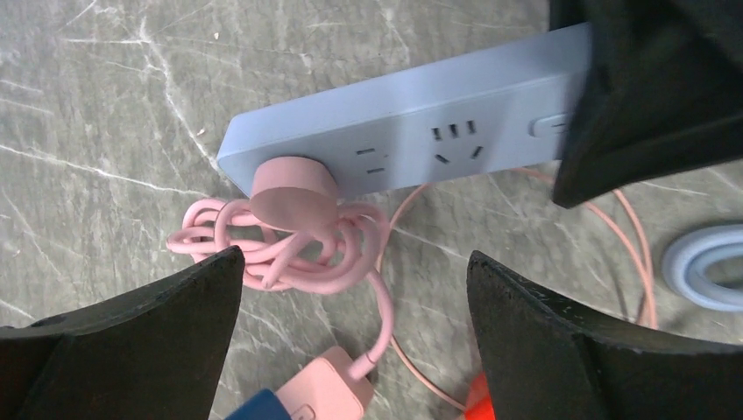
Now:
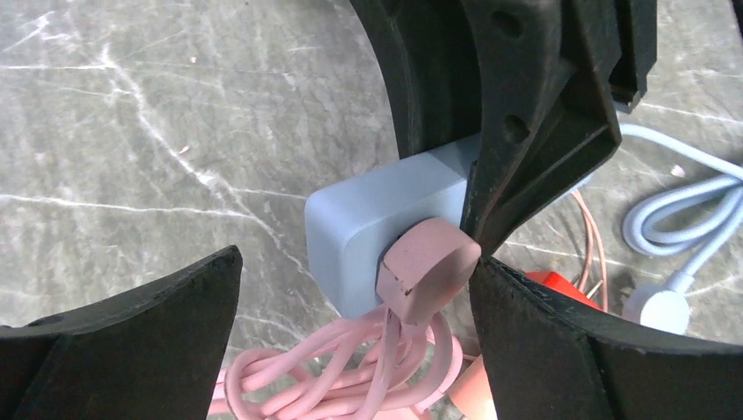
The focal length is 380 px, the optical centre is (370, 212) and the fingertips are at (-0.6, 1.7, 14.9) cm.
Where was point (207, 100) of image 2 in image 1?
[225, 80]
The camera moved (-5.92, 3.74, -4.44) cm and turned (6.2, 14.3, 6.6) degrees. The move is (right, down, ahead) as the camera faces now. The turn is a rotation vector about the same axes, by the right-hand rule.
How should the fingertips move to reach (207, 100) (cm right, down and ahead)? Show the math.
In image 1: (225, 80)
Lens distortion: small
Corrected for the turn = (225, 80) rotated by (-6.2, -14.3, -6.6) degrees = (95, 134)
Disparity in x = 95 − 207 = -112 px
Pixels from centre = 95 − 370 = -275 px
Depth = (focal length × move right − pixels from centre × move ahead) ÷ disparity = (380 × (-5.92) − (-275) × (-4.44)) ÷ (-112) = (-2249.6 − 1221) ÷ (-112) = -3470.6 ÷ (-112) = 31.0 cm
Right of the camera ≈ -13.4 cm
Down from the camera ≈ -9.3 cm
From the fingertips = (right, down, depth) − fingertips = (-13.4, -9.3, 31.0) − (-0.6, 1.7, 14.9) = (-12.8, -11.0, 16.1) cm
Would closing now pinch that exact spot? no
